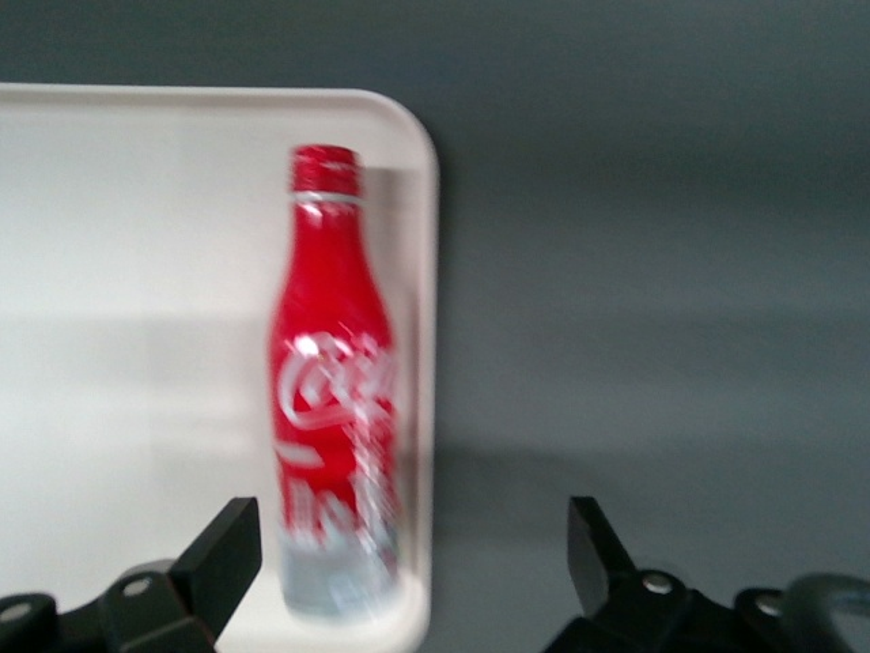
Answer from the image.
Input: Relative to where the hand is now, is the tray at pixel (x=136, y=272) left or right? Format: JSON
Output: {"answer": "left"}
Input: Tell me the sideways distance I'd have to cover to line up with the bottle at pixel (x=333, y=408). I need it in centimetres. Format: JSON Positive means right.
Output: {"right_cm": -3}
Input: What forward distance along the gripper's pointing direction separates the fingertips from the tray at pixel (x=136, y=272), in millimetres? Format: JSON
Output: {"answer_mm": 100}
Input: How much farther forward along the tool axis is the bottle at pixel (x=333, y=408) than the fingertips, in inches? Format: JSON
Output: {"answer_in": 2}
